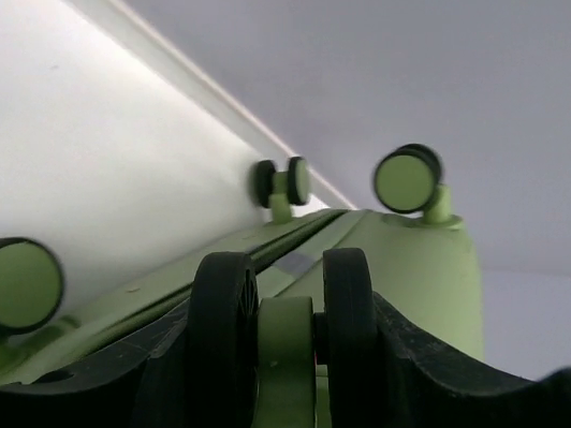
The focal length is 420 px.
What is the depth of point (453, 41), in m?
0.333
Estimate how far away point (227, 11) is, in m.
0.352
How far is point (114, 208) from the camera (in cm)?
32.3
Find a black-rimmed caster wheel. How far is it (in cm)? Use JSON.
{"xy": [408, 176], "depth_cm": 33.3}
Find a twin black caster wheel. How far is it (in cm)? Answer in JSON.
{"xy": [296, 178], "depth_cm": 41.3}
